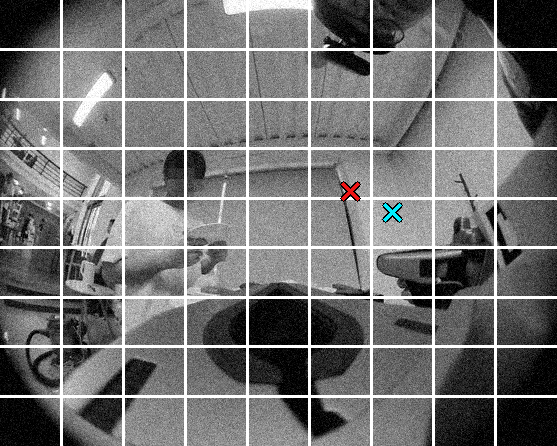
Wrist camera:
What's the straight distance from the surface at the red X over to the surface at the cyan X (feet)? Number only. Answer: 2
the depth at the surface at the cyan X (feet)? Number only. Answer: 4
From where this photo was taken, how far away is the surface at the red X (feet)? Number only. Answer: 5
